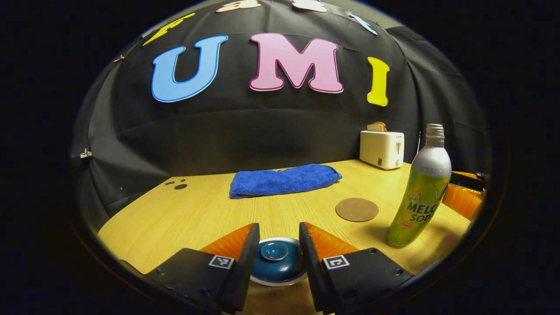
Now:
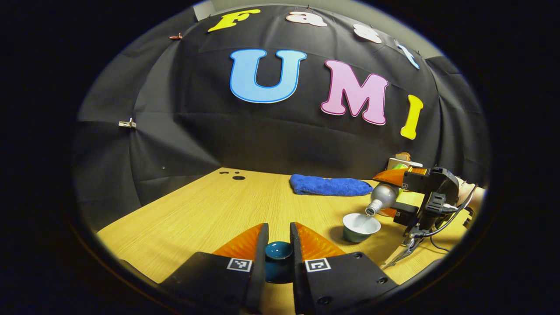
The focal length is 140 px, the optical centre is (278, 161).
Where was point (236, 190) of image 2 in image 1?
[169, 203]
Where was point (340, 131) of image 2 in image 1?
[283, 110]
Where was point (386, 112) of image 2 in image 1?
[342, 77]
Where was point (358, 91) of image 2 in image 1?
[298, 58]
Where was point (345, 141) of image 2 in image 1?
[293, 120]
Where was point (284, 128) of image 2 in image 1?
[212, 121]
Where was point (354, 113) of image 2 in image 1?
[297, 84]
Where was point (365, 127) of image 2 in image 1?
[317, 98]
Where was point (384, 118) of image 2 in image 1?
[340, 84]
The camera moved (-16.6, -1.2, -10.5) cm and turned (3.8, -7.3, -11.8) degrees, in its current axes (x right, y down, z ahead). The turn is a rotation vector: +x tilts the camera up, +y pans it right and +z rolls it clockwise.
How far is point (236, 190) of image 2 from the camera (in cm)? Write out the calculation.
Match in image 1: (169, 203)
Lens distortion: too large to triangulate
Depth by eye ≈ 43.8 cm
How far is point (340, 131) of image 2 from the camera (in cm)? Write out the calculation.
Match in image 1: (283, 110)
Lens distortion: too large to triangulate
Depth by eye ≈ 58.7 cm
